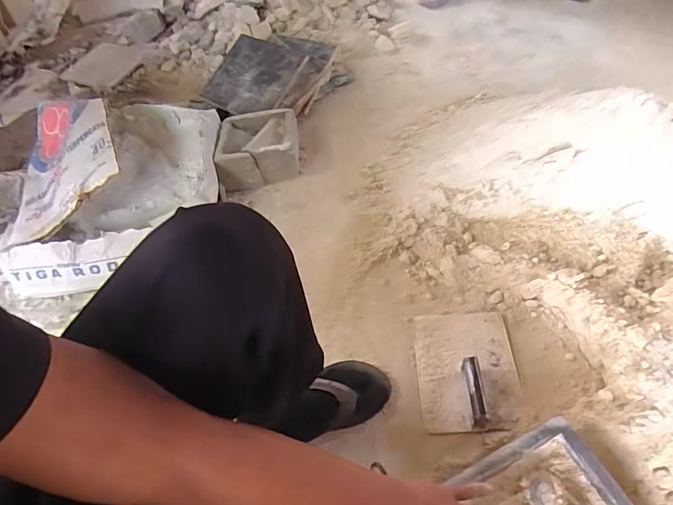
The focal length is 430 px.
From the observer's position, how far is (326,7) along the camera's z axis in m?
1.44

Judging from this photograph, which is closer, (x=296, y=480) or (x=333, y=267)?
(x=296, y=480)

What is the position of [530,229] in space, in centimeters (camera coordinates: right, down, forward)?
(39.0, -4.7, 85.2)

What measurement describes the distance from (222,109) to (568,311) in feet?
3.13

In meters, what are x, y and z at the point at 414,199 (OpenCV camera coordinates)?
(0.174, -0.118, 0.945)

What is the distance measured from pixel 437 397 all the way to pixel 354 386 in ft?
0.47

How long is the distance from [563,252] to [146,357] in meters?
0.76

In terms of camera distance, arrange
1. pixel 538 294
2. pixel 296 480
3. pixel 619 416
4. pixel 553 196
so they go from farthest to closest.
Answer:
pixel 553 196 → pixel 538 294 → pixel 619 416 → pixel 296 480

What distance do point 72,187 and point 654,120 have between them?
3.610 ft

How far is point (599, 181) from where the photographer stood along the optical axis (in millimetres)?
817

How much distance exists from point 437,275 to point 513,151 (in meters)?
0.30

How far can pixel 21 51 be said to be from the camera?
1.54m

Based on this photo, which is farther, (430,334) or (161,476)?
(430,334)

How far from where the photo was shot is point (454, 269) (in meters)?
0.84

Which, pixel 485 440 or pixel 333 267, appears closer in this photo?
pixel 485 440

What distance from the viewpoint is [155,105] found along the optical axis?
1.06 m

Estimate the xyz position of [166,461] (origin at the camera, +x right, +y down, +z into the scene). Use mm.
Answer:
(-108, 133, 285)

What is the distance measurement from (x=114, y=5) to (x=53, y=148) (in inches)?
44.36

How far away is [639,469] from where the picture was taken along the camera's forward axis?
59.6 centimetres

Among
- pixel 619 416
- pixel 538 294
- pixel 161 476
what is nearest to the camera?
pixel 161 476

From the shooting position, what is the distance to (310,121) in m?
1.19

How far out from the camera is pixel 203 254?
1.065ft

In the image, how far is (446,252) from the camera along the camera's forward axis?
854 mm
